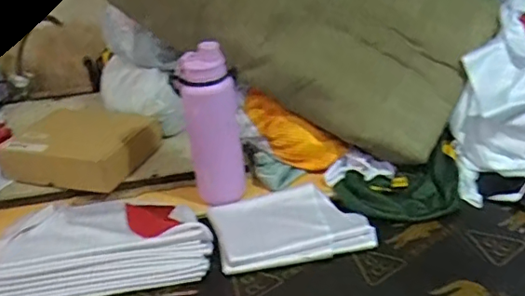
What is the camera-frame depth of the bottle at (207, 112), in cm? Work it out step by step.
Edges: (199, 42), (229, 203)
Actual size parallel to the image plane ≈ 29.4 cm
Size in pixels = sqrt((229 - 199)^2 + (203 - 42)^2) = 164 px
Focal length ≈ 540 px
Depth = focal length * actual size / size in pixels = 540 * 29.4 / 164 = 96.8 cm
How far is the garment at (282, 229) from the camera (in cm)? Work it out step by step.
Edges: (221, 262), (375, 228)
Actual size parallel to the image plane ≈ 27.8 cm
Size in pixels = sqrt((375 - 221)^2 + (262 - 228)^2) = 158 px
Depth = focal length * actual size / size in pixels = 540 * 27.8 / 158 = 95.0 cm
